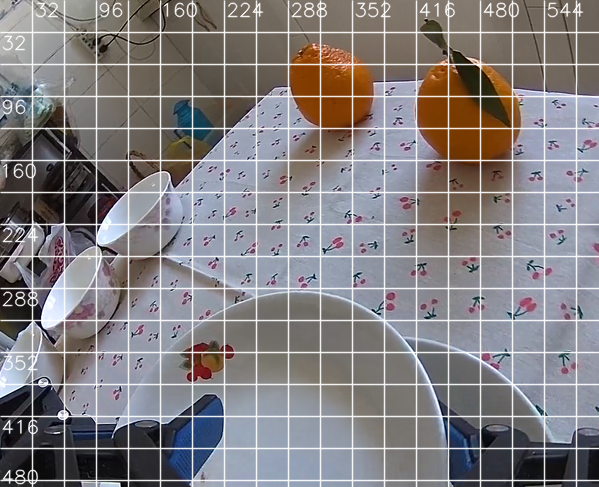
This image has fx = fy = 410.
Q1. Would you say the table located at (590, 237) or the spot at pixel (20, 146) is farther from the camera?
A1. spot at pixel (20, 146)

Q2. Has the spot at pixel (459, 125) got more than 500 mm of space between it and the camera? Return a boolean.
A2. false

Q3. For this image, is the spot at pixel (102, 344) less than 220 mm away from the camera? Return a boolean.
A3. false

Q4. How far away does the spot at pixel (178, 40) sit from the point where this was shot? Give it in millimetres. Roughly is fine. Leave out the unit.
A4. 1764

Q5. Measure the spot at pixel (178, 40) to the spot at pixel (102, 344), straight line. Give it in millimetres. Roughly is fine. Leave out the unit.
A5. 1764

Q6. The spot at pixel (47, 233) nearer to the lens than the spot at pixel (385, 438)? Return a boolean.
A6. false

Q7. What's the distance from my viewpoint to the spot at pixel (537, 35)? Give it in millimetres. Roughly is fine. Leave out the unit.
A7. 762

